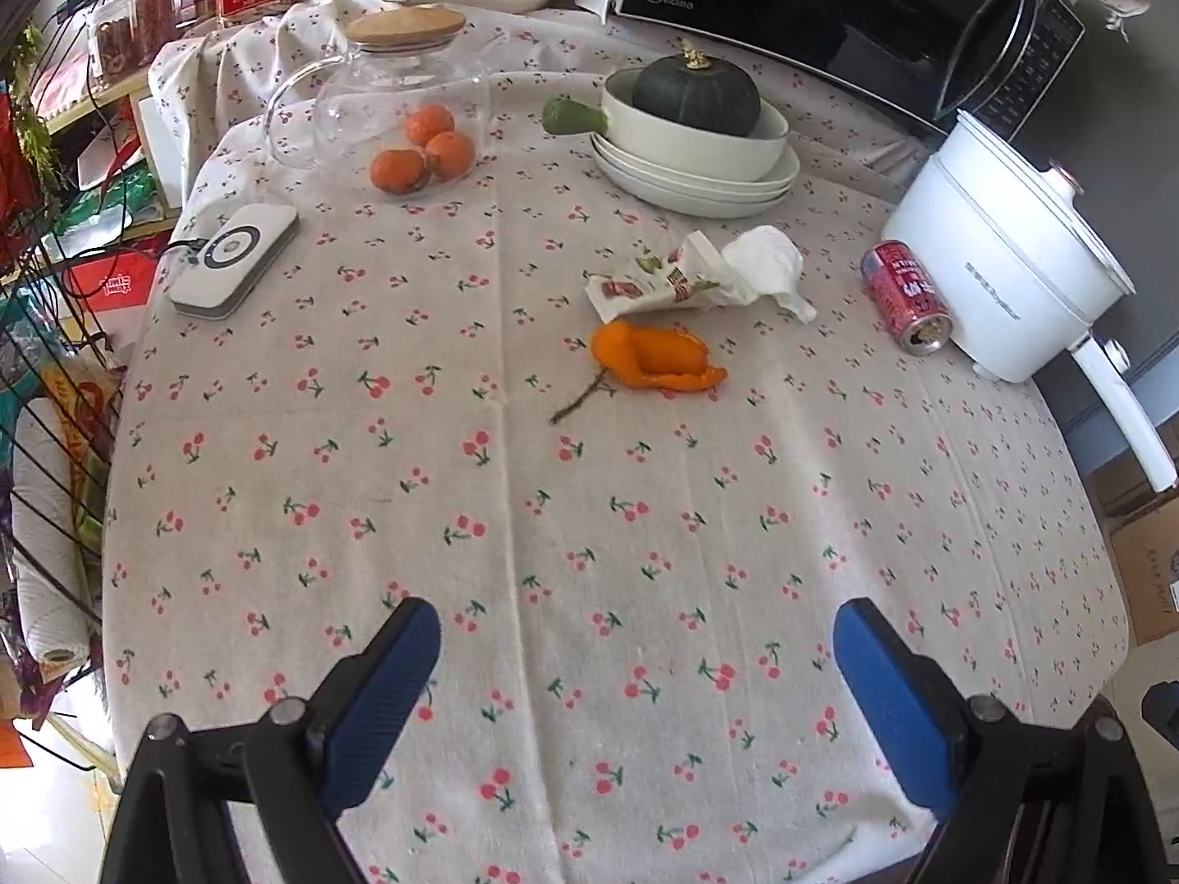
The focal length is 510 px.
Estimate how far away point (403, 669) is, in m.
0.087
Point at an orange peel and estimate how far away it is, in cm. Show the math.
Position in the image: (658, 356)
Endpoints: (654, 389), (663, 328)
Apparent size = √((663 - 654)² + (389 - 328)²) = 62 px
Actual size ≈ 3.3 cm
Distance from the camera = focal length × actual size / apparent size = 510 × 3.3 / 62 = 27.1 cm
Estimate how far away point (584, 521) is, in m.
0.224
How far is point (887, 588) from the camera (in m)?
0.235
